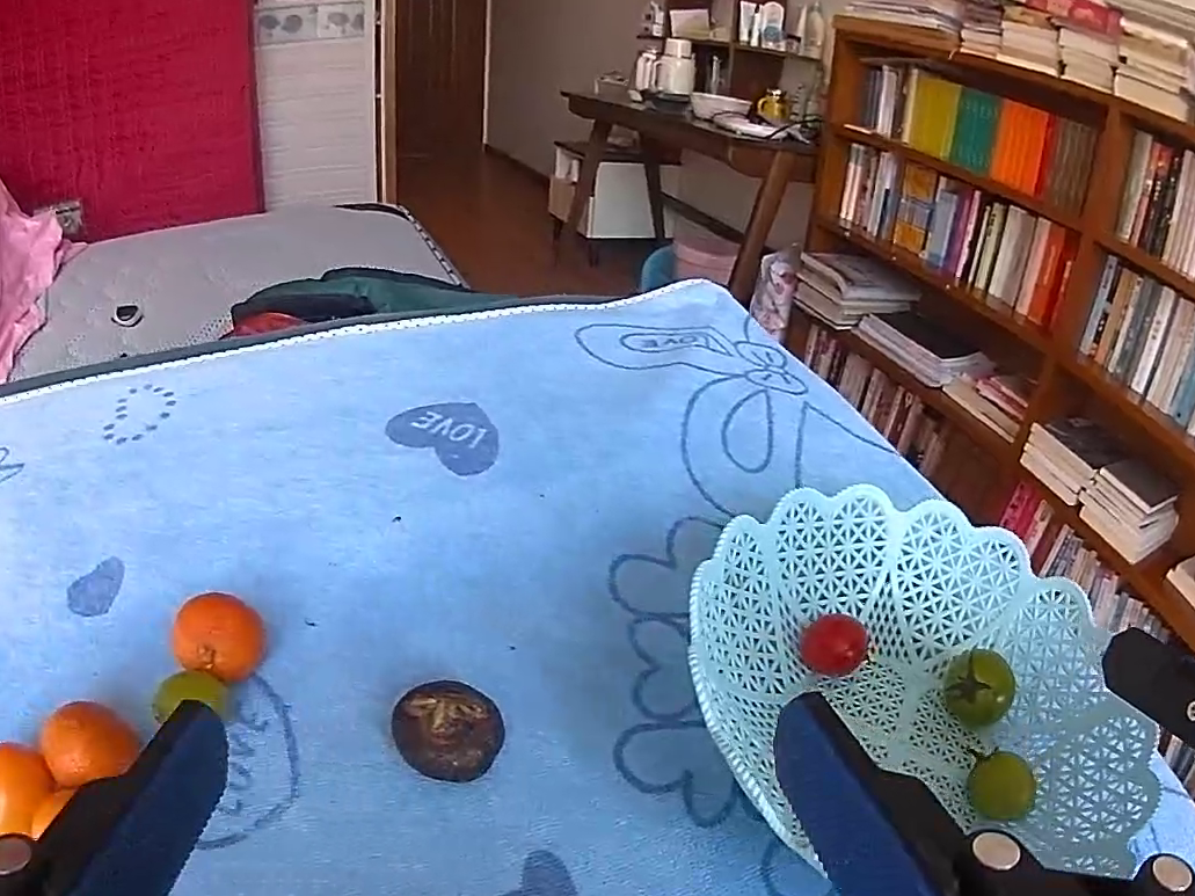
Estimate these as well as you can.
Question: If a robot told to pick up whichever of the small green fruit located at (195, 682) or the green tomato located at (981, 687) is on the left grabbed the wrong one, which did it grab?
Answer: The green tomato

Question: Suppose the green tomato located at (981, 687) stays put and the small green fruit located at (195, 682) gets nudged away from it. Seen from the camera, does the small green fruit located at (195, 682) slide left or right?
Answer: Left

